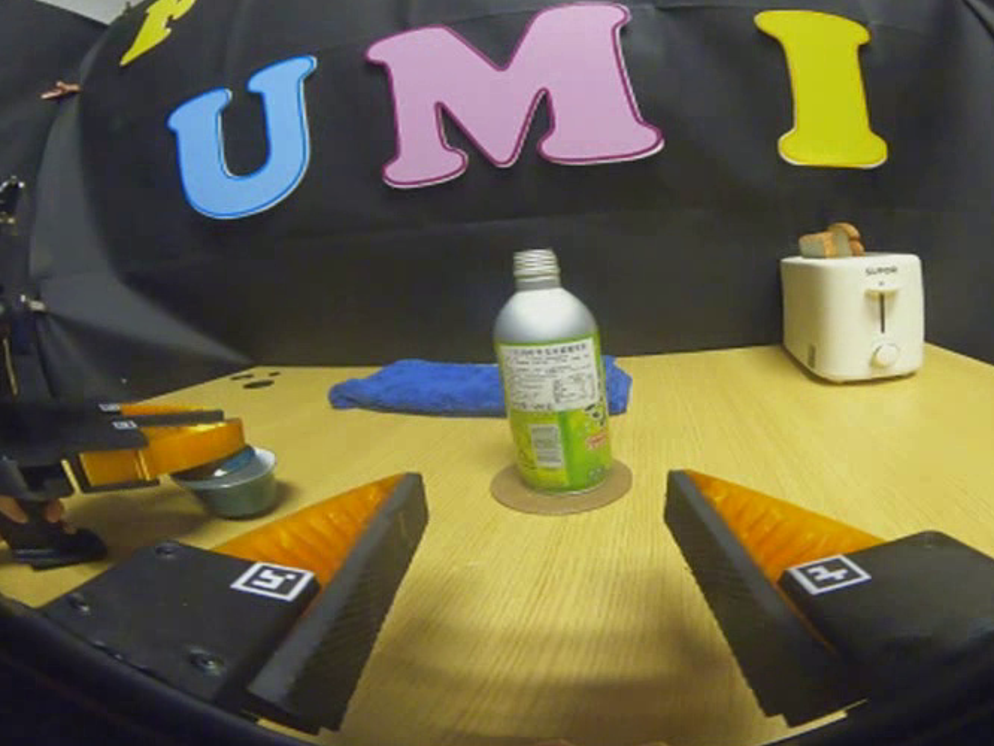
Query: Am I right that the green label is wider than 0.14 meters?
(A) No (B) Yes
Result: A
Query: Between the green label and the white toaster, what's closest to the camera?
(A) the white toaster (B) the green label
Result: B
Query: Estimate how far from the lens the round coaster near (520, 499) is.
(A) 0.13 meters (B) 0.62 meters (C) 1.34 meters (D) 0.29 meters
Result: D
